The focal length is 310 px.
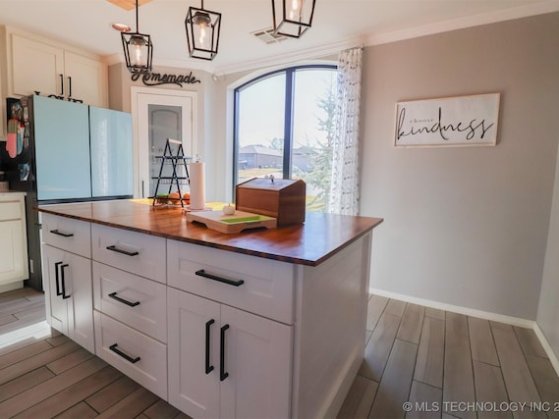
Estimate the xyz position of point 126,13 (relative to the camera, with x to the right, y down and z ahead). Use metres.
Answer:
(-1.29, -1.65, 2.58)

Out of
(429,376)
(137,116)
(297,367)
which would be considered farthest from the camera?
(137,116)

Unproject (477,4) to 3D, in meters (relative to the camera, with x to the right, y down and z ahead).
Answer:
(1.46, -1.51, 2.36)

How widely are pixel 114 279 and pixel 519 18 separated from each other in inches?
128

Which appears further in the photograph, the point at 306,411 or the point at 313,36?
the point at 313,36

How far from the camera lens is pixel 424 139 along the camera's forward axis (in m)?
2.73

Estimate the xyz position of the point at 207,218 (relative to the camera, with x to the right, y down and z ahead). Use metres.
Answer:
(-0.32, 0.04, 1.37)

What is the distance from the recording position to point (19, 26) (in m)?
2.78

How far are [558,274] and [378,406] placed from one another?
1533 mm

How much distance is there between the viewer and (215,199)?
4127 mm

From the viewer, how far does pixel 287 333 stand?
104cm

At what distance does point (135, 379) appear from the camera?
1515 mm

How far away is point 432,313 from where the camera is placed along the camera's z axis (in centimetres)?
270

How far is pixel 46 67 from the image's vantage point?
3074mm

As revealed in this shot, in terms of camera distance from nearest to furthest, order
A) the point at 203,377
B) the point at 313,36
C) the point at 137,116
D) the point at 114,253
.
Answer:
the point at 203,377
the point at 114,253
the point at 313,36
the point at 137,116

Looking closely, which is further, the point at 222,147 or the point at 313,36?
the point at 222,147

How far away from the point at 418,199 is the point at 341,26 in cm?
167

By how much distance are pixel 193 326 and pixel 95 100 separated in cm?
336

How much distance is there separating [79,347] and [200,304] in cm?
132

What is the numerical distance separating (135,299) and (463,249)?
253 cm

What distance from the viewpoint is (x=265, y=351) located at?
1096 millimetres

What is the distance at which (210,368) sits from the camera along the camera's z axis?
3.96 feet

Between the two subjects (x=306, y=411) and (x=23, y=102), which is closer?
(x=306, y=411)
